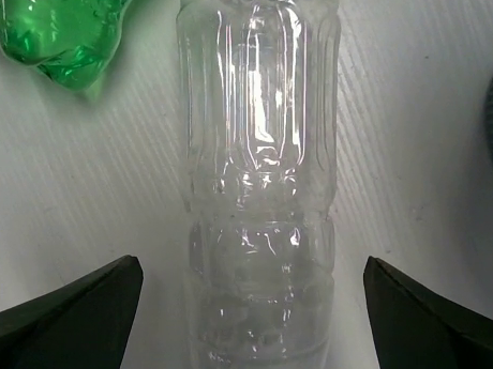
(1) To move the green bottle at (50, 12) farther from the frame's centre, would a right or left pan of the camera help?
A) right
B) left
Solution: A
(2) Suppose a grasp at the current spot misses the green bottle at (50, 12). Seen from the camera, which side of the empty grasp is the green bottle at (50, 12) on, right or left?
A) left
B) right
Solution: A
